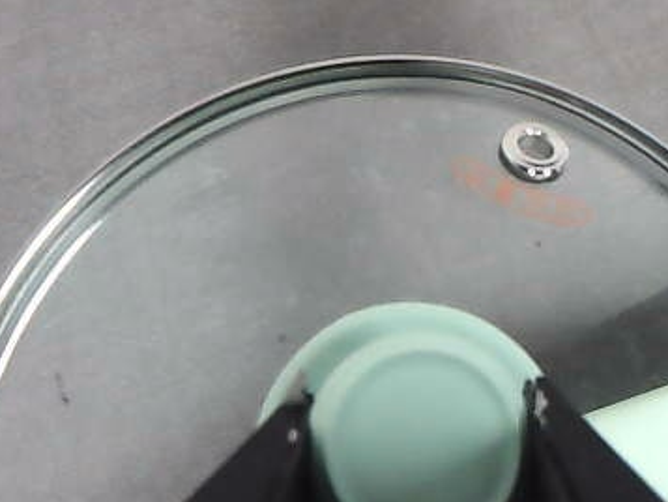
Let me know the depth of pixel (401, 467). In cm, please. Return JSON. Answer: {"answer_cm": 10.5}
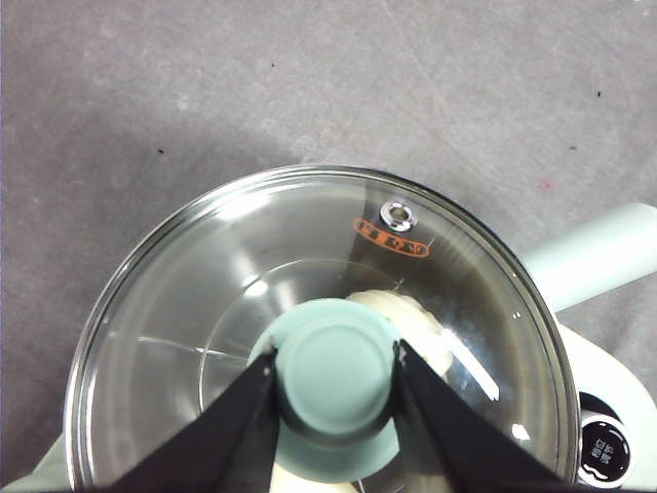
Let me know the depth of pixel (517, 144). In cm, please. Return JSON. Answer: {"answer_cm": 34.0}
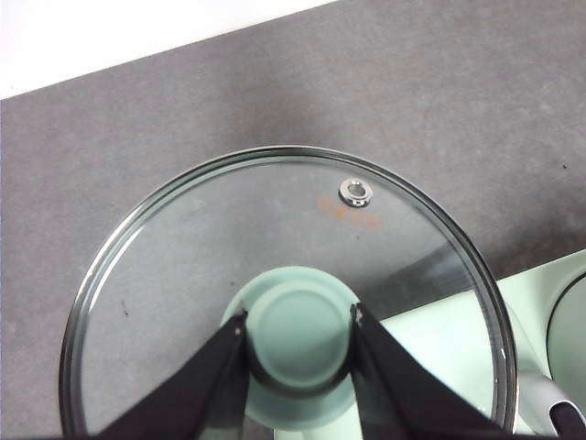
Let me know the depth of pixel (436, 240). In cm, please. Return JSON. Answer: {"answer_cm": 16.0}
